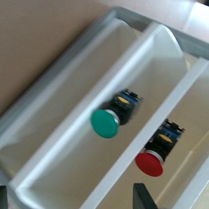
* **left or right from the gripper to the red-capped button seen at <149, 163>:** Right.
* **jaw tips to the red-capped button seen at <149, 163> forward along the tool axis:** 10cm.
